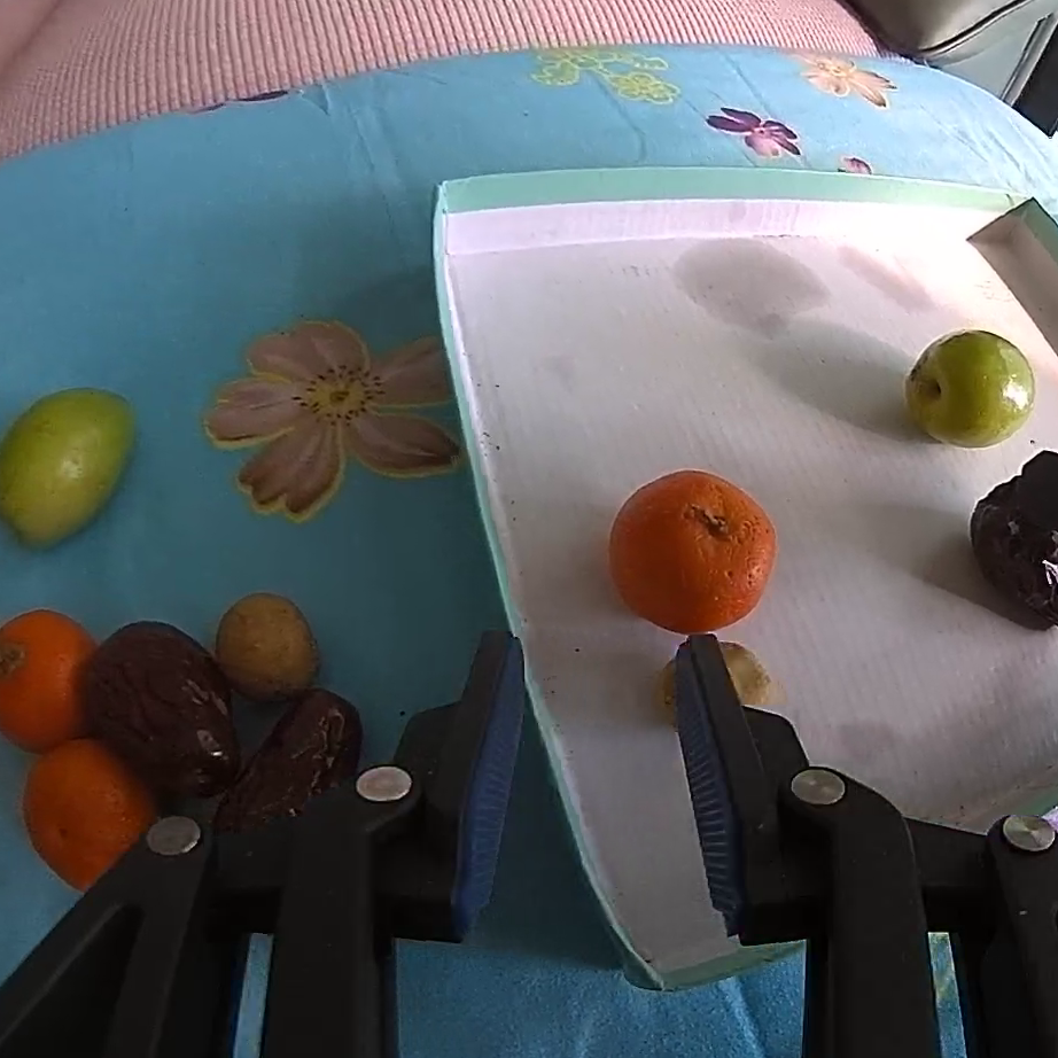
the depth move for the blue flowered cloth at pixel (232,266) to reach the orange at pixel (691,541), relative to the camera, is closer
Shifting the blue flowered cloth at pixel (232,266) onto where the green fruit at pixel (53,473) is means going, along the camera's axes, 0.01 metres left, 0.07 metres down and 0.08 metres back.
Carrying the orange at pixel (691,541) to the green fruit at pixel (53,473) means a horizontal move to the left in the frame.
